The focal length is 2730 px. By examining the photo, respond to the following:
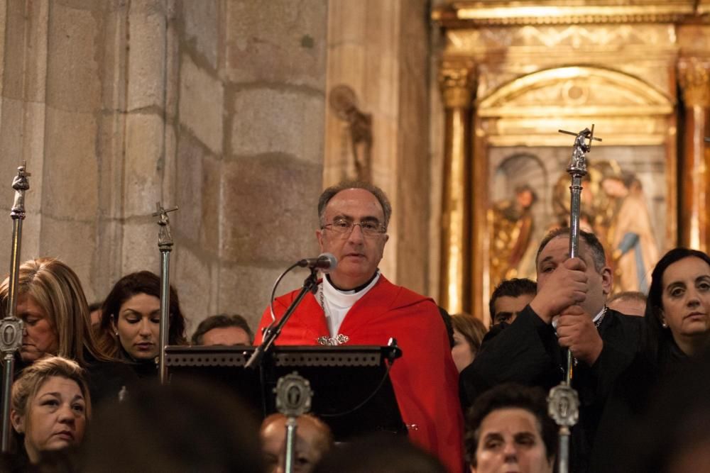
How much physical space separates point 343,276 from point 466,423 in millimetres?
2400

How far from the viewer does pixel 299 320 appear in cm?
1217

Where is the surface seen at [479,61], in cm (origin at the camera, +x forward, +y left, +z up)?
(2566, -117, 165)

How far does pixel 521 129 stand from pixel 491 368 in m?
14.9

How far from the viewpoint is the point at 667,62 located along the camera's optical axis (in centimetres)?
2507

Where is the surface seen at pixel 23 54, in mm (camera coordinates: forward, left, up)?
(14198, 1722, 945)

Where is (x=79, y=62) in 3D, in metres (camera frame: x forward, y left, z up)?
(14.66, 1.48, 0.94)

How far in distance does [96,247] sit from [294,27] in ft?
8.87

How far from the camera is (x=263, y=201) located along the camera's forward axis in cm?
1646

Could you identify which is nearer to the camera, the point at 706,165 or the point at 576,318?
the point at 576,318

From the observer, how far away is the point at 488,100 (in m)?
25.4

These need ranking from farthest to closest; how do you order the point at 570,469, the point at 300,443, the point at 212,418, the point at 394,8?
the point at 394,8 > the point at 570,469 > the point at 300,443 > the point at 212,418

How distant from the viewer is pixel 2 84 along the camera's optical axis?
1398cm

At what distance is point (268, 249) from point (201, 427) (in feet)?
35.6

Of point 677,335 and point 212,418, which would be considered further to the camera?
point 677,335

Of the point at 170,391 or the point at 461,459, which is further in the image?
the point at 461,459

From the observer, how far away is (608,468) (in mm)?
9391

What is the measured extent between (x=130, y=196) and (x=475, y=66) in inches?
448

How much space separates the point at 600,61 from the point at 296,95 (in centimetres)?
892

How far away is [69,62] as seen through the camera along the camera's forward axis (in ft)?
47.9

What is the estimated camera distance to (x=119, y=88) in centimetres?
1480

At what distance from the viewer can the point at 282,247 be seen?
1638cm

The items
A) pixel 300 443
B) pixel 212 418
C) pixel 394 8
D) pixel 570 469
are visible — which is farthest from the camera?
pixel 394 8
